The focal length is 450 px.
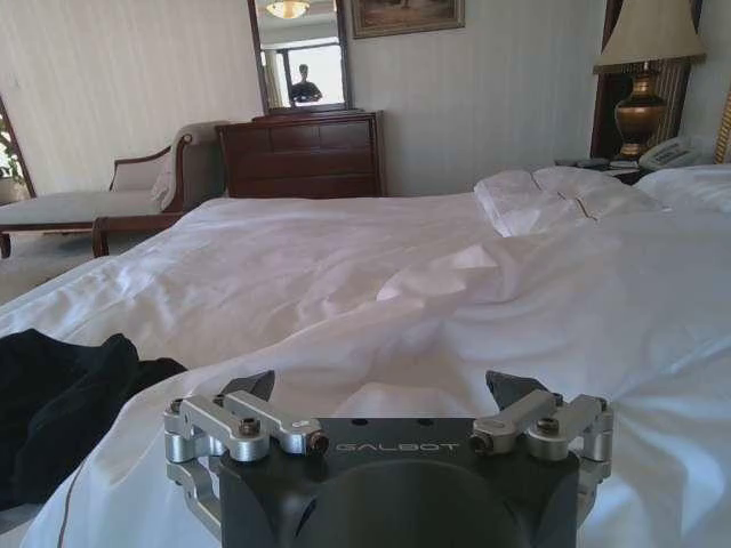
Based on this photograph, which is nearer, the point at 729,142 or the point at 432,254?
the point at 432,254

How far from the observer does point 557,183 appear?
1506 millimetres

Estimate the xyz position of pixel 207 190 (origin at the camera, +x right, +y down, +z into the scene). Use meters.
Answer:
(-1.170, -0.665, 3.428)

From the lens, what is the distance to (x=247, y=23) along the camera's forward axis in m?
3.332

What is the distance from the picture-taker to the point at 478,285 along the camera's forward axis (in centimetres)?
35.5

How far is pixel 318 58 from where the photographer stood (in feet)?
10.892

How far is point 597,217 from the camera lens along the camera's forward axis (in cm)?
96.5

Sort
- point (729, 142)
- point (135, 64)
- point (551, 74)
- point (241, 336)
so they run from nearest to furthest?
point (241, 336), point (729, 142), point (551, 74), point (135, 64)

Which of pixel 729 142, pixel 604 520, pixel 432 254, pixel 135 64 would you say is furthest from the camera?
pixel 135 64

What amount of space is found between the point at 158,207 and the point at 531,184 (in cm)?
266.8

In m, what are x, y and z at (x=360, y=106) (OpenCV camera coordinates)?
(0.006, -1.312, 3.444)

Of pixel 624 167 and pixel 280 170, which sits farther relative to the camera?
pixel 280 170

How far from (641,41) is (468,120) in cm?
155.7

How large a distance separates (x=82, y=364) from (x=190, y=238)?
76.4 cm

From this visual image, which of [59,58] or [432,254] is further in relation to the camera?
[59,58]

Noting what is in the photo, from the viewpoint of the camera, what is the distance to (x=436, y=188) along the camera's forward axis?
359.5 cm

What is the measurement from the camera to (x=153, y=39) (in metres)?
3.463

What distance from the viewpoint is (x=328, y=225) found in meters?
1.345

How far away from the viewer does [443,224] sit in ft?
4.189

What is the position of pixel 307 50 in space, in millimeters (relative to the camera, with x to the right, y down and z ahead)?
(-385, -1680, 3307)

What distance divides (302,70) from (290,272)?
9.283 feet

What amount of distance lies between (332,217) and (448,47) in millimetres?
2407

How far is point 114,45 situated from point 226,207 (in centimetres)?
284.9
